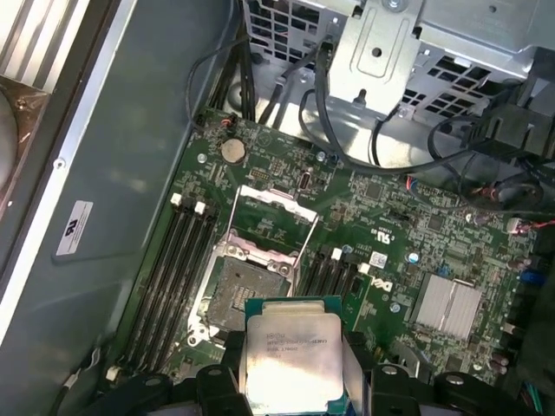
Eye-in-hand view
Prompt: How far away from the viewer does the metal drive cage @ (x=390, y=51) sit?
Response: 21.3 cm

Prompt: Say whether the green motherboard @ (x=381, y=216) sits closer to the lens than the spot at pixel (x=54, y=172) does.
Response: No

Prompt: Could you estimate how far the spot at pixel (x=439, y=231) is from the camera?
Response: 28.8 cm

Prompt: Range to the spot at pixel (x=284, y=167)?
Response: 29.2 cm

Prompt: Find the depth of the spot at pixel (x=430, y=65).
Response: 23.5 cm

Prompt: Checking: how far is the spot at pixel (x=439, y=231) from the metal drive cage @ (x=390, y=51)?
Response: 15.4 cm

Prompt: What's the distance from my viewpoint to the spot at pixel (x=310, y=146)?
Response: 29.2 cm

